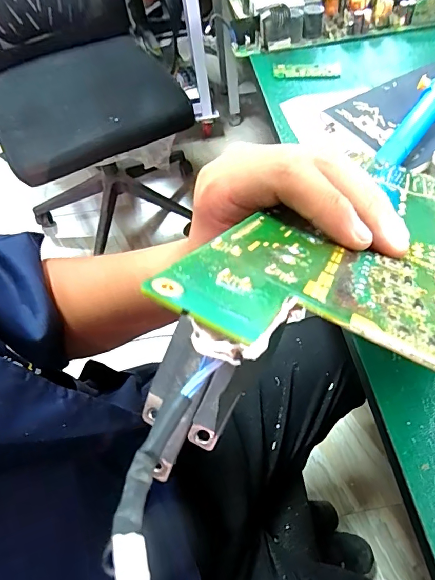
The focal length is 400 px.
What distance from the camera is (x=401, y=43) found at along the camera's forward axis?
2.066 feet

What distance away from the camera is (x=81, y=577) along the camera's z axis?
9.23 inches

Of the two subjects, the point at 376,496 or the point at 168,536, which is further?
the point at 376,496

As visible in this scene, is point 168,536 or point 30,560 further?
point 168,536

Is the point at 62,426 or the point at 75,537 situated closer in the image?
the point at 62,426

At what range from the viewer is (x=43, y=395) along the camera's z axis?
20.9 centimetres

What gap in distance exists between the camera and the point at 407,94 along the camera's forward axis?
513 mm

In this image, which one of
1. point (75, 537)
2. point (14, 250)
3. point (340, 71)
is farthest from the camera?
point (340, 71)

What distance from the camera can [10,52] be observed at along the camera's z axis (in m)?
1.34

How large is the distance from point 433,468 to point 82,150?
1086 millimetres

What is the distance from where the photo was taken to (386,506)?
901 millimetres

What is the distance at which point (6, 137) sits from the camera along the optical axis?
114.4 cm

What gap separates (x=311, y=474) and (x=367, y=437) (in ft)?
0.65

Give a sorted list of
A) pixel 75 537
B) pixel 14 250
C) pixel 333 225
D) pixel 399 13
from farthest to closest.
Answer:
pixel 399 13
pixel 14 250
pixel 75 537
pixel 333 225

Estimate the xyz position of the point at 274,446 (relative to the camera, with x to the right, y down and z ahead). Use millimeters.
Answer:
(78, 214, 503)

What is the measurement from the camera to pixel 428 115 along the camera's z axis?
442 mm

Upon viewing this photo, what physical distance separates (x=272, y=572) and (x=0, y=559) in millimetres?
326

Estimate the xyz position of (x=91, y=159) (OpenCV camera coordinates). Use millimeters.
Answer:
(-326, -329, 1144)

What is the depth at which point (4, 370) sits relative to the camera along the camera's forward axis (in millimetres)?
199

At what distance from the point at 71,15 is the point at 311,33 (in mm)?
1015

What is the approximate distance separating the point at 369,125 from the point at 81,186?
1255 millimetres

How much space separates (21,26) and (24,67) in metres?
0.10

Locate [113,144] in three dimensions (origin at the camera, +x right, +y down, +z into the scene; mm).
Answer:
(-261, -358, 1117)
